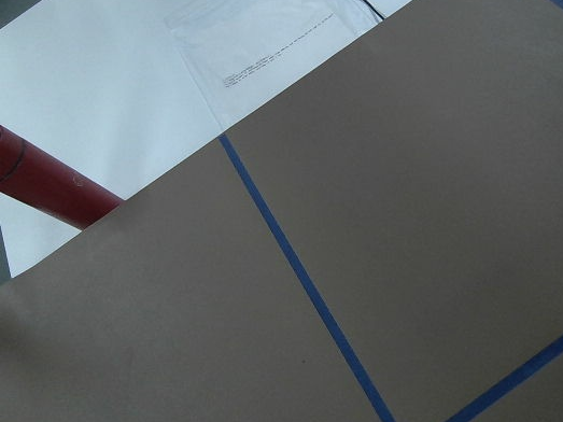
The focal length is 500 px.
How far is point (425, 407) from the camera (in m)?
0.415
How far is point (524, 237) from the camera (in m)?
0.454
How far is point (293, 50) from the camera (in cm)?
78.6
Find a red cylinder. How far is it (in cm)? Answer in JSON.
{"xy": [34, 177], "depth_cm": 56.8}
